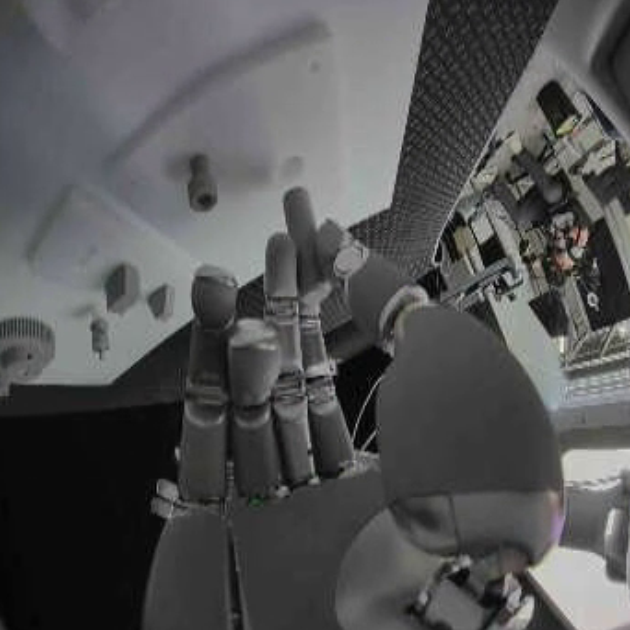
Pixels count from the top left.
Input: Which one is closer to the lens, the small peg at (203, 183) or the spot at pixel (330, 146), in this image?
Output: small peg at (203, 183)
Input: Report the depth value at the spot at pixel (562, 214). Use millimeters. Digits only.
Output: 1548
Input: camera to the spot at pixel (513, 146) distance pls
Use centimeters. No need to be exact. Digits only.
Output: 162
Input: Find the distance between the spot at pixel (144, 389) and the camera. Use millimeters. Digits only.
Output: 349
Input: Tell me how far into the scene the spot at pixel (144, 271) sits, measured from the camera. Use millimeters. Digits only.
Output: 153
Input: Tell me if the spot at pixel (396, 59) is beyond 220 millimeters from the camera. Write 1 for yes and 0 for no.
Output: 0
